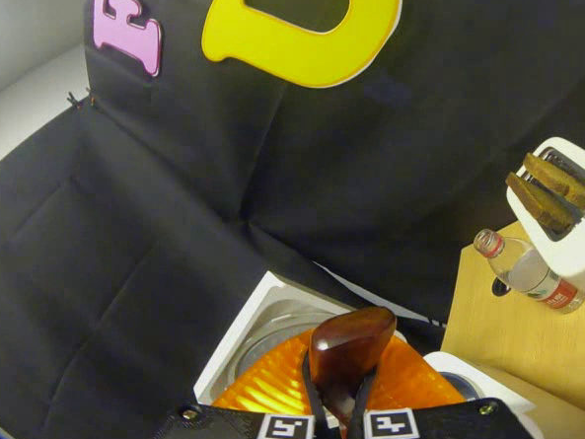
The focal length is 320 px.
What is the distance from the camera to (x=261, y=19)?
421 millimetres

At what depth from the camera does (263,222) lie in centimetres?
78.2

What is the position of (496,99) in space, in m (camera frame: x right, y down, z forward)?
(0.295, -0.197, 0.360)

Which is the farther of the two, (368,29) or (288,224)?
(288,224)

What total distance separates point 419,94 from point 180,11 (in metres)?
0.497

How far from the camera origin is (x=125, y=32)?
1.823ft

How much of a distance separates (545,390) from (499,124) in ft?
1.515

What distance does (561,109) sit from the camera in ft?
1.011

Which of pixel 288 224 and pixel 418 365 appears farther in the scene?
pixel 288 224

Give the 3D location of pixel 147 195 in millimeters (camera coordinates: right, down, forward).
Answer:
(-408, -66, 820)

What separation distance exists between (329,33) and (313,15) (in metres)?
0.043

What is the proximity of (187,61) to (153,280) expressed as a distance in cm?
76.4

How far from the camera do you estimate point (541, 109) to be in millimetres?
330

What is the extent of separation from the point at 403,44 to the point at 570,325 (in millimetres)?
527

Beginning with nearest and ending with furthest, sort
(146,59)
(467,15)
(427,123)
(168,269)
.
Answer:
(467,15), (427,123), (146,59), (168,269)

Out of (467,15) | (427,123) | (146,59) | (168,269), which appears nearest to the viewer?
(467,15)

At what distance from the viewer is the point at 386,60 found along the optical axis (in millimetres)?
401

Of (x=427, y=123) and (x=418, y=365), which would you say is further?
(x=427, y=123)

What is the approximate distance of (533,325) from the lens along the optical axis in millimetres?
368

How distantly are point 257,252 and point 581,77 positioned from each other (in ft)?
2.533

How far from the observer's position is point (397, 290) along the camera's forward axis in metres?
0.764

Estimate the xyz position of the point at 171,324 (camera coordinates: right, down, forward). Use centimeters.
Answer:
(-41.6, 40.3, 96.4)

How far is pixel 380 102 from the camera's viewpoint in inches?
18.34
